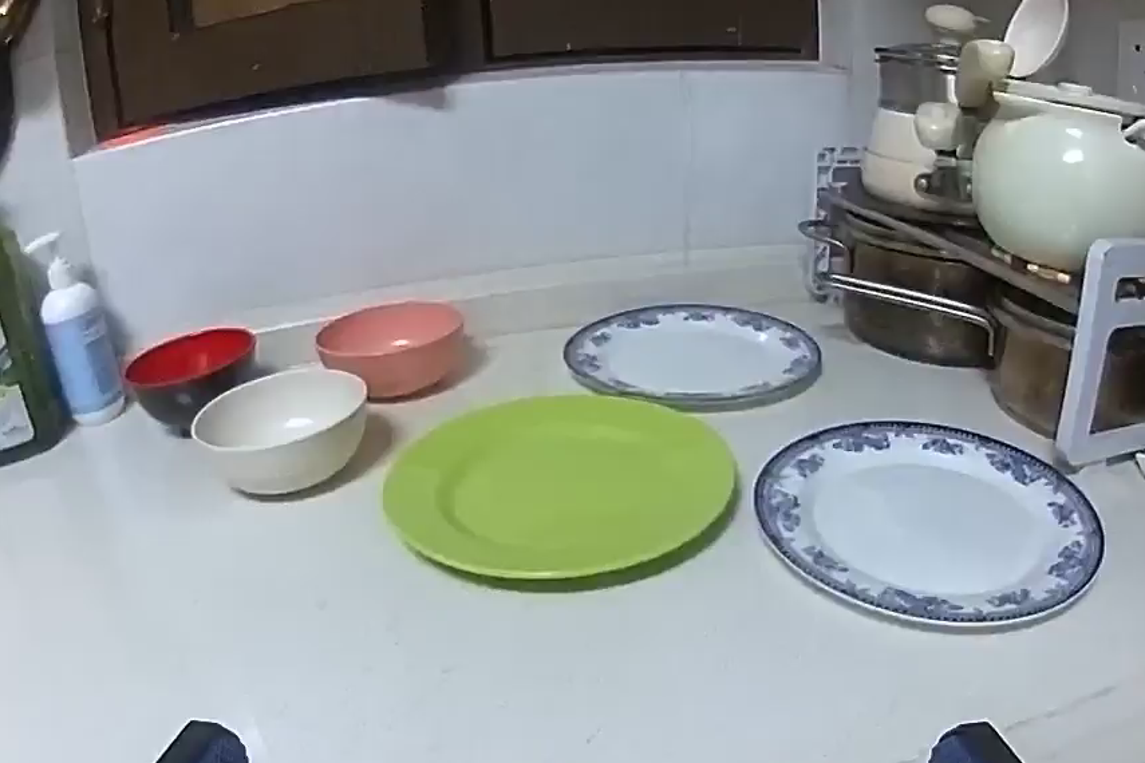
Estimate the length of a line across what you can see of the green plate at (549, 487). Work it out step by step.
True size ~ 21.0 cm
Opposite edges: (383, 502), (735, 473)
Size in pixels = sqrt((735 - 383)**2 + (502 - 473)**2) = 353 px
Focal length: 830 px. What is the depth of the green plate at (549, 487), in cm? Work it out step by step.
Distance from the camera = focal length * true size / size in pixels = 830 * 21.0 / 353 = 49.4 cm
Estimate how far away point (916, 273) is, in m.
0.64
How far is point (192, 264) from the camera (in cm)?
67.4
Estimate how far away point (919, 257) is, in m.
0.63
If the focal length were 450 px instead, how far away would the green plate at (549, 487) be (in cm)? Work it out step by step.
Distance from the camera = focal length * true size / size in pixels = 450 * 21.0 / 353 = 26.8 cm
